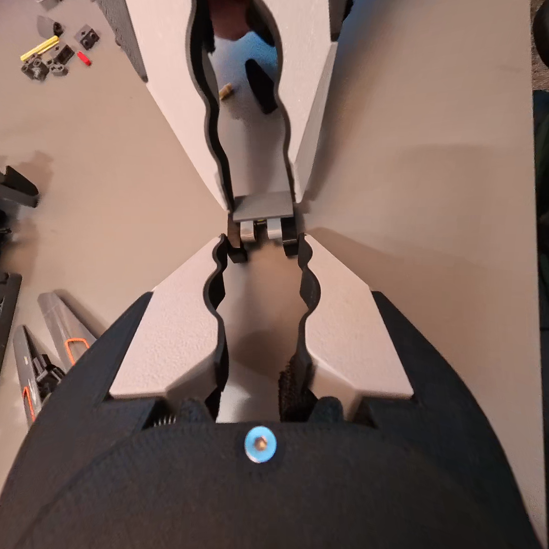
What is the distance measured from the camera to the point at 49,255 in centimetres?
18.1

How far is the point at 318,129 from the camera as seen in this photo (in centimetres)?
11.2

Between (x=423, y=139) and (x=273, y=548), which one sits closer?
(x=273, y=548)

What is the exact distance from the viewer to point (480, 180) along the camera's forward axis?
0.14m

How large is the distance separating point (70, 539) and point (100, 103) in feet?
0.85

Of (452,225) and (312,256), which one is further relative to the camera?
(452,225)

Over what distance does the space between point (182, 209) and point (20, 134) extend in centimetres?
17.5

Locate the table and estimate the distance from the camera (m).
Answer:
(422, 189), 0.147 m

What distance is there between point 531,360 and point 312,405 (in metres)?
0.10

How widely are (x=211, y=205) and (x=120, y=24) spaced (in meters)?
0.09

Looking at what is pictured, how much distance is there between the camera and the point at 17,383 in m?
0.17

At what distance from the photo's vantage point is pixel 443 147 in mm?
149

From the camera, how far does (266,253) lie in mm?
156

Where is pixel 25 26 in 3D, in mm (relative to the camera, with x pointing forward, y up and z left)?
(227, 237, 238)

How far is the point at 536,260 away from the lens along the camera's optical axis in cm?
13.4

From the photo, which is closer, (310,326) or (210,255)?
(310,326)

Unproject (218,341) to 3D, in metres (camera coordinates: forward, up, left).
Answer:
(0.075, -0.019, 0.016)

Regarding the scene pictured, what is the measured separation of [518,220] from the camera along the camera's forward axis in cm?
13.7
